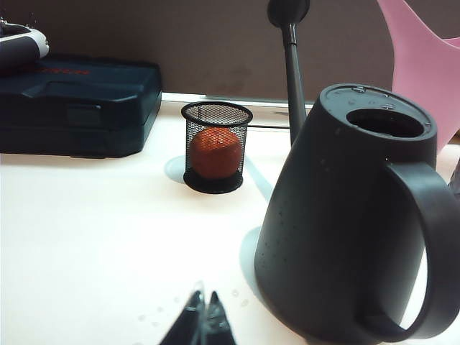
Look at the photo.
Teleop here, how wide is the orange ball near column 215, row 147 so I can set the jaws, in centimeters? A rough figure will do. 7 centimeters.
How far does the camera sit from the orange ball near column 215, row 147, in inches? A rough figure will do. 16 inches.
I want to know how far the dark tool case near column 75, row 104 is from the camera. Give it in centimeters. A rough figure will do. 44 centimeters.
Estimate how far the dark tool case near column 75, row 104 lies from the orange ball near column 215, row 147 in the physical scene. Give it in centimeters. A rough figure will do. 20 centimeters.
